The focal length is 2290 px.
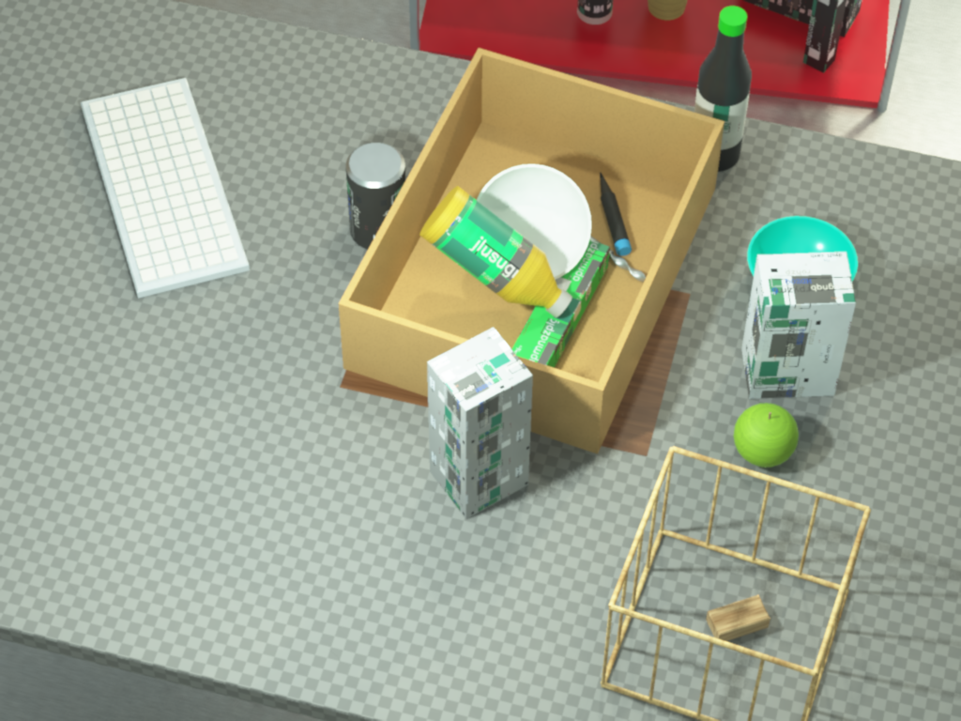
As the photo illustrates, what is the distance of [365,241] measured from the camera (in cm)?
261.8

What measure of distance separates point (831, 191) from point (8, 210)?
37.83 inches

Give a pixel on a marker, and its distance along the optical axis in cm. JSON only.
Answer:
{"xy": [614, 219], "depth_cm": 263.7}

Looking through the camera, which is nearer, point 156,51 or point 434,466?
point 434,466

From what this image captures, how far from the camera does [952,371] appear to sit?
2540mm

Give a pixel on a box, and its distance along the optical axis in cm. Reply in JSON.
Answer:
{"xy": [480, 421], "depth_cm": 229.1}

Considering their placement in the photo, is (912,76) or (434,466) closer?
(434,466)

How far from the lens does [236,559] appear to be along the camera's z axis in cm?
239.6

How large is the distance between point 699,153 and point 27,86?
2.687ft

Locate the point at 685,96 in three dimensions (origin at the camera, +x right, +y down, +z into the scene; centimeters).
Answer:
(34.9, -44.9, 389.4)

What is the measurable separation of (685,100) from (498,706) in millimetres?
1804

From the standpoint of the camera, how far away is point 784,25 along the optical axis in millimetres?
3970

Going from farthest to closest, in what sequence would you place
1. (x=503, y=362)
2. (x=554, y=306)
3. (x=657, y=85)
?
1. (x=657, y=85)
2. (x=554, y=306)
3. (x=503, y=362)

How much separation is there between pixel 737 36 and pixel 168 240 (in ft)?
2.243

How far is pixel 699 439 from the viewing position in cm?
248.6

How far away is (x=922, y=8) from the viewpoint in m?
4.016

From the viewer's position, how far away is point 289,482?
2452mm

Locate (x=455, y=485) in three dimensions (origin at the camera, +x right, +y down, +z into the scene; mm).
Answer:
(-26, 131, 2402)

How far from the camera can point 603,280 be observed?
8.556 ft
